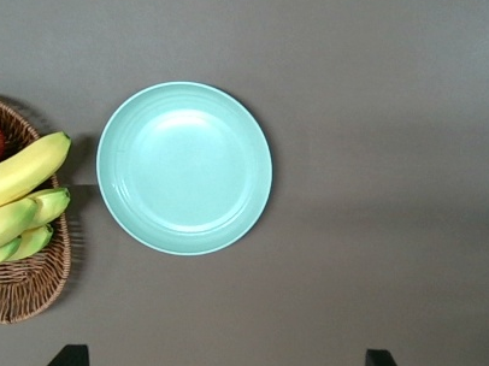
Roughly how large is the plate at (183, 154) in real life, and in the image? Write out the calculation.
Real size: about 19.8 cm
Edges: (96, 168), (271, 168)
Apparent size = 271 - 96 = 175 px
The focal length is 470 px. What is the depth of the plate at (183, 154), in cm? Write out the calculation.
Depth = focal length * real size / apparent size = 470 * 19.8 / 175 = 53.2 cm
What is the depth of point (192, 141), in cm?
53.6
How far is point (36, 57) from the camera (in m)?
0.523
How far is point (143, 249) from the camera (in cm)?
57.4
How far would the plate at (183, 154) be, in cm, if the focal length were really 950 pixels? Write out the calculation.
Depth = focal length * real size / apparent size = 950 * 19.8 / 175 = 107.5 cm
